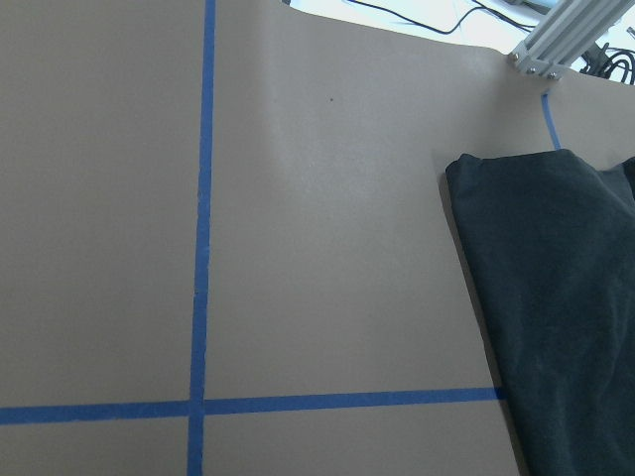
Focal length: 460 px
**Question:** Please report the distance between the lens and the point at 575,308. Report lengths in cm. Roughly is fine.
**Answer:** I'd say 42 cm.

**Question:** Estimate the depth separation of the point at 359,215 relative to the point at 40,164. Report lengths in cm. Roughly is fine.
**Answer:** 7 cm more distance.

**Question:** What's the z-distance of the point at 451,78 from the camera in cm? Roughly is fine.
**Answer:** The depth is 53 cm.

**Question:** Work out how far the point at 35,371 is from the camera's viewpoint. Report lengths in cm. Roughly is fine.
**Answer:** Its depth is about 29 cm.

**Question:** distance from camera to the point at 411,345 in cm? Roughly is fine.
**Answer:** It's about 37 cm away.

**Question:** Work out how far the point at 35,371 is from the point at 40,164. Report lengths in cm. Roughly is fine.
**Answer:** Best guess: 15 cm.

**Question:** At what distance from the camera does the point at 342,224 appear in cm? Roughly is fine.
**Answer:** Its depth is about 40 cm.

